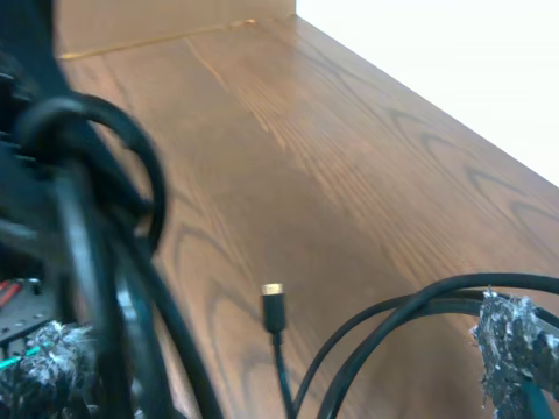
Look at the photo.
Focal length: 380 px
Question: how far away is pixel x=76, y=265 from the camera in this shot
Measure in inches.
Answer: roughly 3.5 in

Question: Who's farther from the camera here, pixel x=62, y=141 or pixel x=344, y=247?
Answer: pixel x=344, y=247

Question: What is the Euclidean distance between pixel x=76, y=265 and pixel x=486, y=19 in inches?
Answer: roughly 29.1 in

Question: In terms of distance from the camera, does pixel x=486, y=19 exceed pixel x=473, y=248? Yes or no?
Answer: yes

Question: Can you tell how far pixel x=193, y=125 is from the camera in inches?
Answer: roughly 28.2 in

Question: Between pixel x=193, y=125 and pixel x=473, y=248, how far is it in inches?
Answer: roughly 20.6 in

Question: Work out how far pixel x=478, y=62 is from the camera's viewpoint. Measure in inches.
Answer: roughly 25.8 in

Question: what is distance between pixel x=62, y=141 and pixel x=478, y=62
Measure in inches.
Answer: roughly 28.9 in

